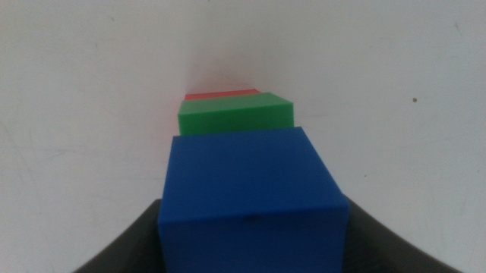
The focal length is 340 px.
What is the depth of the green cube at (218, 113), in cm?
19.4
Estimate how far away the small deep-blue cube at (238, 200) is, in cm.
10.5
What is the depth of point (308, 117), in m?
0.253
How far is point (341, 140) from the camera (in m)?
0.260
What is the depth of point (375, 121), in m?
0.261
